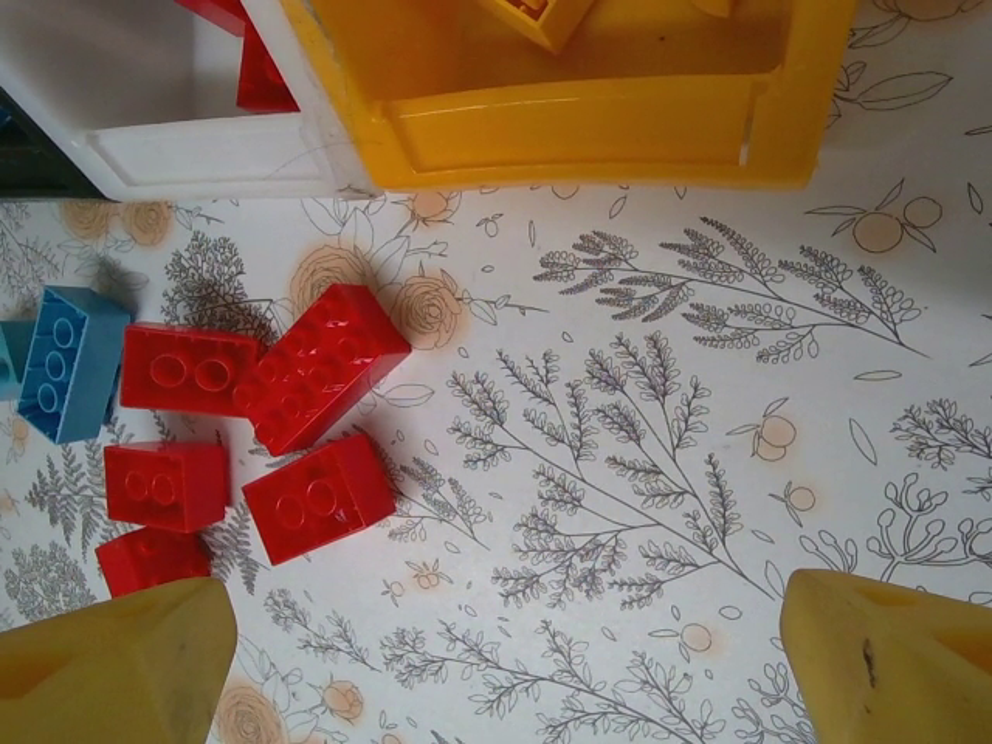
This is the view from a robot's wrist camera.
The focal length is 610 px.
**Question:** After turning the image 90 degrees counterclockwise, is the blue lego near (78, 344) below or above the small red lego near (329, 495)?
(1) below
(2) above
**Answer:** (1) below

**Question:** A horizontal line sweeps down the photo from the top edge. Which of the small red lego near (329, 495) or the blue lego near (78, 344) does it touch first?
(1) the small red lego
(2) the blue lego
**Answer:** (2) the blue lego

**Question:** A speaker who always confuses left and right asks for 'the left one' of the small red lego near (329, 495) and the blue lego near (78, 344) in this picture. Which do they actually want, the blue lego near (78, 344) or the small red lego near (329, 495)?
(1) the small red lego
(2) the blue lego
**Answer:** (1) the small red lego

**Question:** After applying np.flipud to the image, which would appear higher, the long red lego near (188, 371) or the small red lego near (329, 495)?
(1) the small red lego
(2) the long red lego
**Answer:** (1) the small red lego

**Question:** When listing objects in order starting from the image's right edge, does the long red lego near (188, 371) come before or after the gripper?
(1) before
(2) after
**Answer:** (2) after

